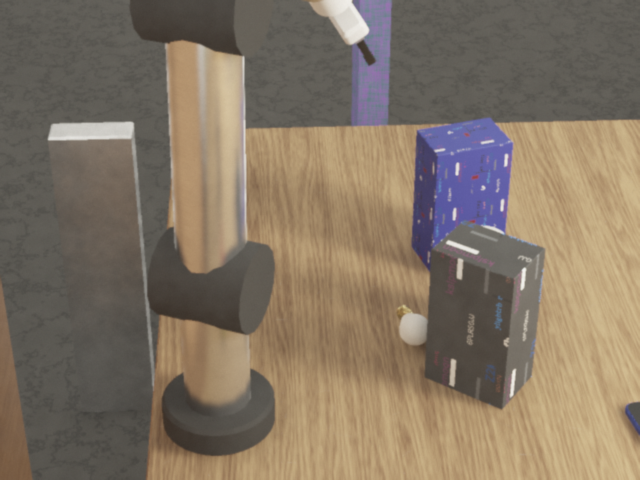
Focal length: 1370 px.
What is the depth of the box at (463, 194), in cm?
167.6
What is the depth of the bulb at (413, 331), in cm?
159.8
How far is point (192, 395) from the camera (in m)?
1.410
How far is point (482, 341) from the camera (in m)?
1.445
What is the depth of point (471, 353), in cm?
146.3
